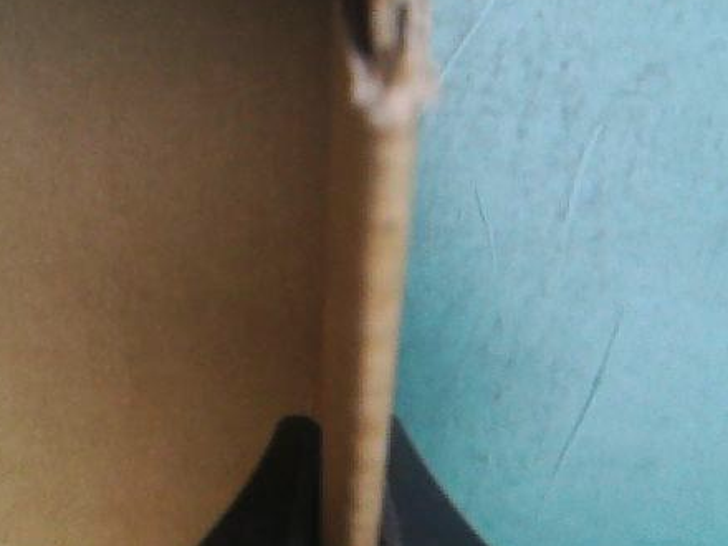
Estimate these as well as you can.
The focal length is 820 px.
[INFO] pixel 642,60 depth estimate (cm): 22
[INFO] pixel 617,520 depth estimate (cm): 23
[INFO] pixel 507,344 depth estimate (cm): 22
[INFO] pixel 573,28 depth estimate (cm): 22
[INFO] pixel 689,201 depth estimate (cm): 22
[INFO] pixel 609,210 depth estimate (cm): 22
